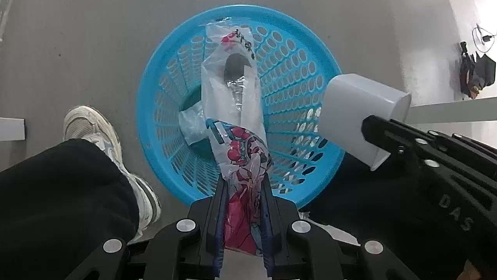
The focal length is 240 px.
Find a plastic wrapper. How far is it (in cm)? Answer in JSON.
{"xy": [192, 127], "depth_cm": 47.2}
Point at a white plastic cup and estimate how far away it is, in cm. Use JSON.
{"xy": [352, 97], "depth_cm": 15.6}
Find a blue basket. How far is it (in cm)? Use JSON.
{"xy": [296, 68], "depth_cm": 35.4}
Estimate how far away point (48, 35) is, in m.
0.41
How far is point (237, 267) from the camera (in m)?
0.50
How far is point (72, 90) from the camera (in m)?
0.43
